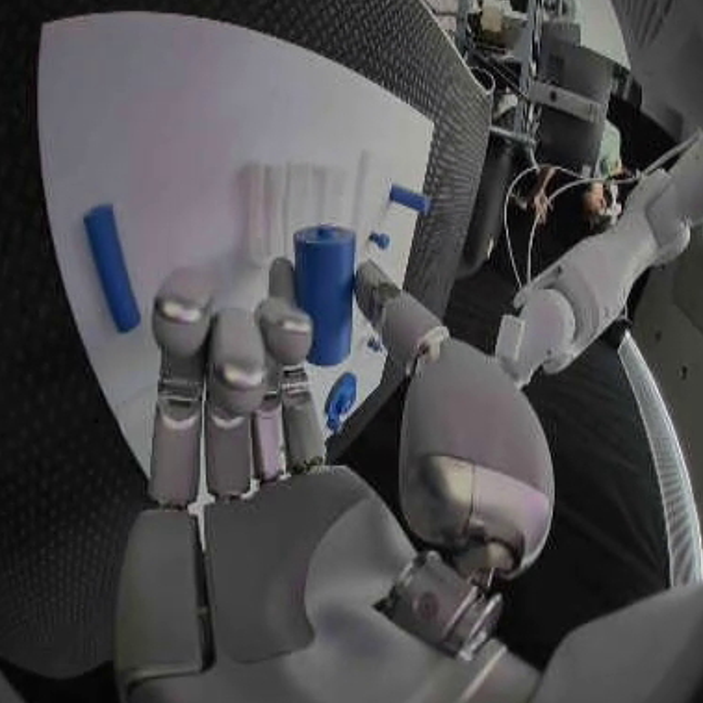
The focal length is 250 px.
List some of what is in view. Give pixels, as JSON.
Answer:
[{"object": "upright blue cylinder", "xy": [325, 295]}]

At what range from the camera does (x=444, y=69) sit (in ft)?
0.809

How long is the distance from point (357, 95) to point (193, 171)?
0.471 ft

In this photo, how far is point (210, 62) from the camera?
7.8 centimetres

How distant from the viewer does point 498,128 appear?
33.13 inches

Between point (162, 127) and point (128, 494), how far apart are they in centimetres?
21.6

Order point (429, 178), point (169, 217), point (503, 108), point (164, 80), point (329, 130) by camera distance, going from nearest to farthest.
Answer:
point (164, 80) → point (169, 217) → point (329, 130) → point (429, 178) → point (503, 108)

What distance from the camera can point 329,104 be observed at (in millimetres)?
148

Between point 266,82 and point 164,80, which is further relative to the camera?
point 266,82

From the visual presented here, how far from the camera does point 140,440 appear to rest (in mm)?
133

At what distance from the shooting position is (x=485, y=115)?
1.464 feet

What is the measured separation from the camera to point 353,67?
0.151 m

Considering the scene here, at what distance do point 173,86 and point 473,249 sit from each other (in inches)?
61.85

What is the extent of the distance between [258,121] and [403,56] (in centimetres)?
19.0

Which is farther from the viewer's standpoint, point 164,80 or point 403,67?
point 403,67

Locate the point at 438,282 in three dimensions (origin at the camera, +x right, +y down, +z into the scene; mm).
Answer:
(215, -131, 578)

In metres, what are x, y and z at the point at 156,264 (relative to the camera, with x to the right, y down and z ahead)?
(-0.107, -0.037, 0.106)

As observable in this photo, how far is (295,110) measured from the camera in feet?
0.429
